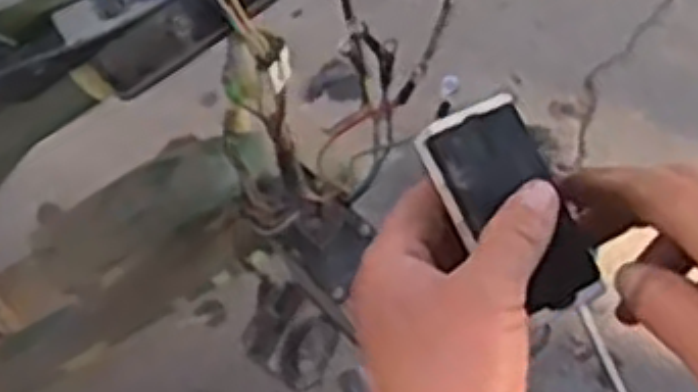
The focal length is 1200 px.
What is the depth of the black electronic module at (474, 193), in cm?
44.5
